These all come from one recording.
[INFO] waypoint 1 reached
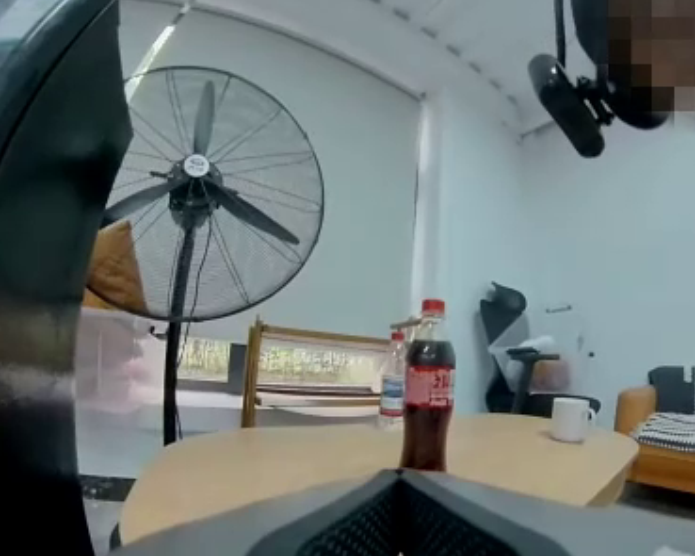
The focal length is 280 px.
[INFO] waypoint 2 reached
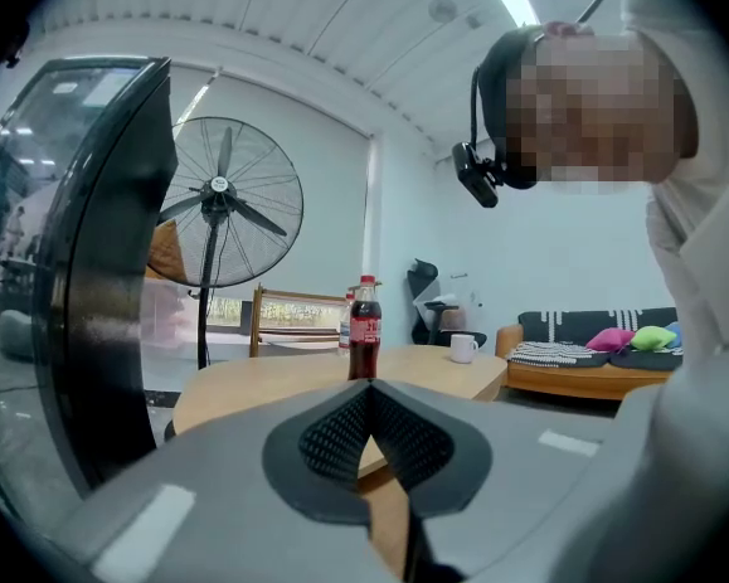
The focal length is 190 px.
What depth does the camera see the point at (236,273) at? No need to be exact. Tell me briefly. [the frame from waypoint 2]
About 0.67 metres from the camera.

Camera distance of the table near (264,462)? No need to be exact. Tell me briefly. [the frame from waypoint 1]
Its depth is about 0.36 metres.

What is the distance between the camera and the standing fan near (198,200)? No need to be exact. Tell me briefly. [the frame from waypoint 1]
Roughly 0.76 metres.

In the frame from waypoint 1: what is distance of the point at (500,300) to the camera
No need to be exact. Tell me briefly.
That's 1.62 metres.

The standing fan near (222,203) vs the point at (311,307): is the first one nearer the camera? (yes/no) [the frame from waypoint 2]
yes

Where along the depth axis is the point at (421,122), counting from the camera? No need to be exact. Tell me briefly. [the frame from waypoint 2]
About 1.83 metres from the camera.

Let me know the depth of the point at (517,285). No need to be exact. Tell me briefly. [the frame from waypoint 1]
Depth: 1.80 metres.

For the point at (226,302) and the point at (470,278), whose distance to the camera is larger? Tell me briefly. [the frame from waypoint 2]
The farther one is the point at (470,278).

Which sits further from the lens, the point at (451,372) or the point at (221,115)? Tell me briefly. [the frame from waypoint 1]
The point at (221,115) is farther.

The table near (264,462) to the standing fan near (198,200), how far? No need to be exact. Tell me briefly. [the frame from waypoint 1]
Just about 0.68 metres.

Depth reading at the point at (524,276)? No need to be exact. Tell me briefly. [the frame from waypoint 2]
It's roughly 1.47 metres from the lens.

